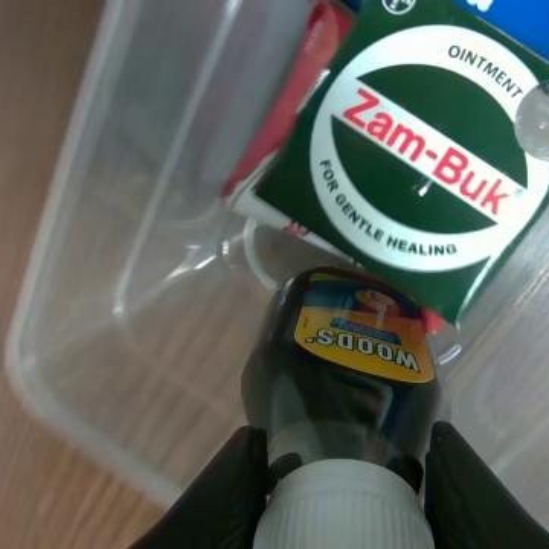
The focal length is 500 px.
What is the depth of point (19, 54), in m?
0.21
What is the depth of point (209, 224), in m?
0.21
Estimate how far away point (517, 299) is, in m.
0.19
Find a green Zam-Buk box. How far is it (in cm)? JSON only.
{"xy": [447, 130], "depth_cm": 11.3}
